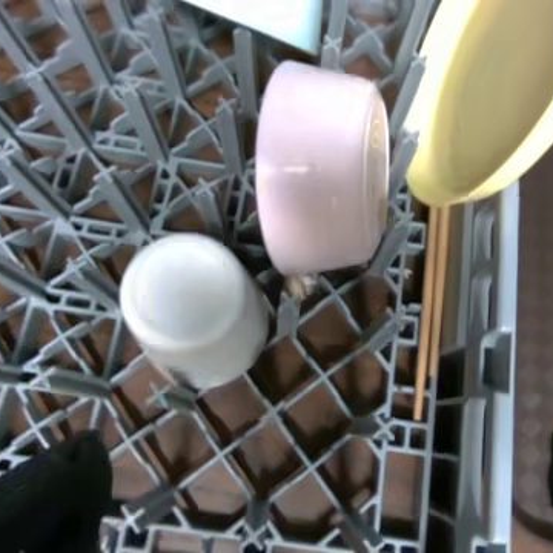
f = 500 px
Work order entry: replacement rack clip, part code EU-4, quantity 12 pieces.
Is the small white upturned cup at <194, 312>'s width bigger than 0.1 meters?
no

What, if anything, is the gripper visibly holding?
Nothing visible

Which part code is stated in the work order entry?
The stated part code is EU-4.

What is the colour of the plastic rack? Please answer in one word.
Grey

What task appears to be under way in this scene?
Loading or unloading a dish rack

